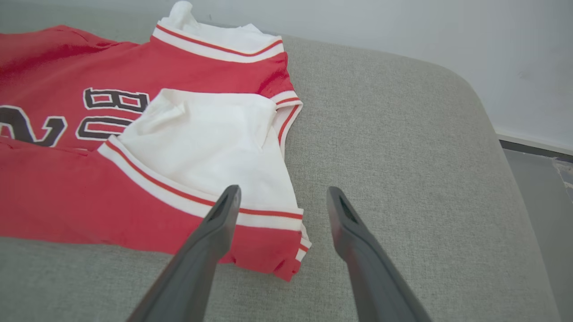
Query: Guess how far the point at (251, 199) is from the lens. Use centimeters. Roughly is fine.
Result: 16 cm
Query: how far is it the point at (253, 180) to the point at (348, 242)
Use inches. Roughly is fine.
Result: 4 in
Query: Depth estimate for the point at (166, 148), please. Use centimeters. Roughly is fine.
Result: 17 cm
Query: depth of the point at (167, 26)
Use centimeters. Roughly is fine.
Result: 24 cm
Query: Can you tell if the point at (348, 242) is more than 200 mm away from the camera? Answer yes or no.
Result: no
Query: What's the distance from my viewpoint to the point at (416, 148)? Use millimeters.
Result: 240 mm
